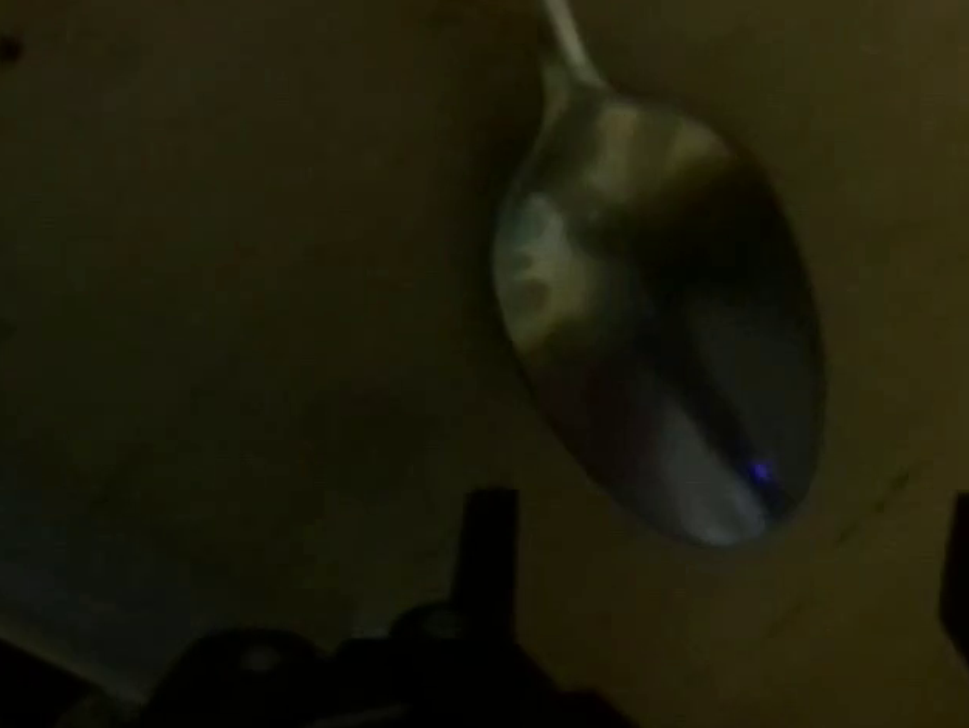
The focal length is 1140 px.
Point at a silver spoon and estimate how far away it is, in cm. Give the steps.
Position in the image: (660, 321)
Opposite edges: (491, 252), (750, 153)
Size in pixels = sqrt((750 - 491)^2 + (252 - 153)^2) = 277 px
True size: about 3.6 cm
Depth = focal length * true size / size in pixels = 1140 * 3.6 / 277 = 14.8 cm
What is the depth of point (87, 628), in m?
0.13
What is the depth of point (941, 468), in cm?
18.9
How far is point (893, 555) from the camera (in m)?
0.20
